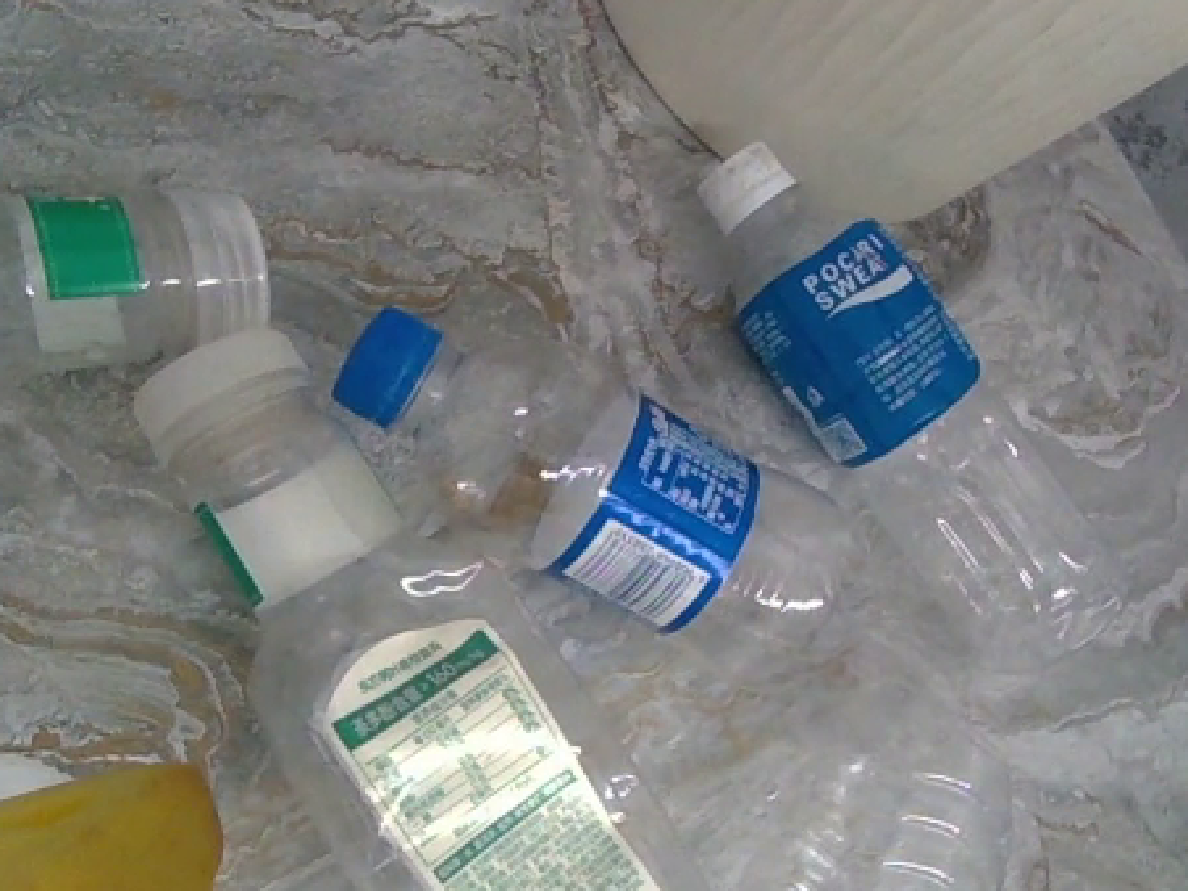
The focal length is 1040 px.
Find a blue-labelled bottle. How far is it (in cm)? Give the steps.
Pixel: (845, 324)
Opposite edges: (734, 155), (1063, 653)
Span in pixels = √((1063 - 734)² + (653 - 155)²) = 597 px
True span ≈ 20.8 cm
Distance = focal length · true span / span in pixels = 1040 · 20.8 / 597 = 36.2 cm
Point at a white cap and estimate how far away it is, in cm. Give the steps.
Pixel: (745, 180)
Opposite edges: (709, 209), (777, 159)
Span in pixels = √((777 - 709)² + (209 - 159)²) = 84 px
True span ≈ 2.9 cm
Distance = focal length · true span / span in pixels = 1040 · 2.9 / 84 = 35.9 cm
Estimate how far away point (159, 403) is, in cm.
23.6
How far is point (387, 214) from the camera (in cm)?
32.3
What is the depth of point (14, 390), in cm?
25.1
